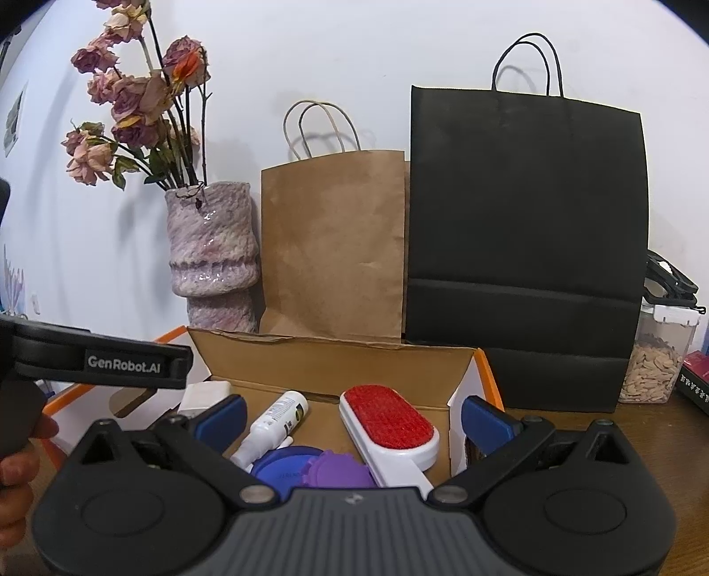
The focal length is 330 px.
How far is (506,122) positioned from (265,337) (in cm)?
32.9

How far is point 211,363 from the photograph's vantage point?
1.201 ft

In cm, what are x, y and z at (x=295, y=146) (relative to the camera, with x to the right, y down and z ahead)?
(-8.6, -24.9, 42.1)

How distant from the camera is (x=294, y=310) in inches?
16.77

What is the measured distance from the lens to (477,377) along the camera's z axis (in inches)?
10.11

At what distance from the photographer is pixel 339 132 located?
397 millimetres

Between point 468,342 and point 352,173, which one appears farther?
point 352,173

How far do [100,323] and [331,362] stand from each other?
2.644 ft

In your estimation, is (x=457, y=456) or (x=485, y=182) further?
(x=485, y=182)

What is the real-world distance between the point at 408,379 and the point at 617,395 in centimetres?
24.1

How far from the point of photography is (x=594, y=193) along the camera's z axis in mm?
233

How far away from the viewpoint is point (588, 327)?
0.877ft

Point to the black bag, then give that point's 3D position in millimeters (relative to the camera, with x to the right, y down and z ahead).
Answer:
[527,231], at (161, -83, 269)

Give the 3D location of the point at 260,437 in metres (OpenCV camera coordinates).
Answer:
(-0.076, 0.093, 0.243)

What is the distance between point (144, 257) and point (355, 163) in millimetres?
510

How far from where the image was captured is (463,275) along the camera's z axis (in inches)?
11.84

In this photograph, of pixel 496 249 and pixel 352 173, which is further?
pixel 352 173

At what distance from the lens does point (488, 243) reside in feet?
0.937
